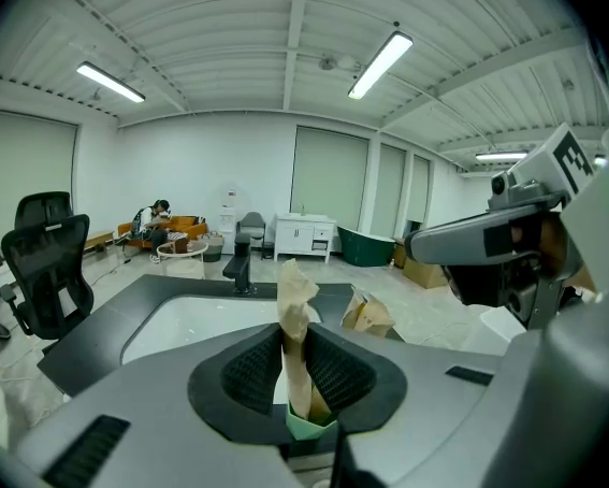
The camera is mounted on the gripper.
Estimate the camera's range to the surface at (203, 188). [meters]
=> 2.904 meters
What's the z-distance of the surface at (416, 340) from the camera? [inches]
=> 53.8 inches
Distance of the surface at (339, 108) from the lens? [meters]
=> 2.698 meters
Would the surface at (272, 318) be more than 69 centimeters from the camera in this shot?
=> No
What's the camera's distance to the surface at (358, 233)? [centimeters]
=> 309.5 centimeters
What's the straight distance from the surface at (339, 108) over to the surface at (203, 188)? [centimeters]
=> 322.2 centimeters
